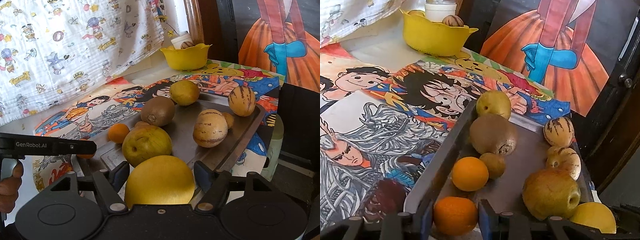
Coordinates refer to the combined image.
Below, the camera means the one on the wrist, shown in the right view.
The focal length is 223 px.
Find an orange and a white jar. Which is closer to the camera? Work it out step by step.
Orange: pixel (454, 215), depth ~ 13.3 cm
White jar: pixel (439, 6), depth ~ 46.4 cm
Depths: 13.3 < 46.4
Answer: orange
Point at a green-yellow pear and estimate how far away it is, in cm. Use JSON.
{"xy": [551, 193], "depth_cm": 17.8}
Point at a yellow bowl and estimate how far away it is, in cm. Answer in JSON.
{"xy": [434, 35], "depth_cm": 47.9}
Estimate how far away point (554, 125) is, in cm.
32.7
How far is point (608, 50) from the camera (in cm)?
74.6
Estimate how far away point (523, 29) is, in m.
0.792
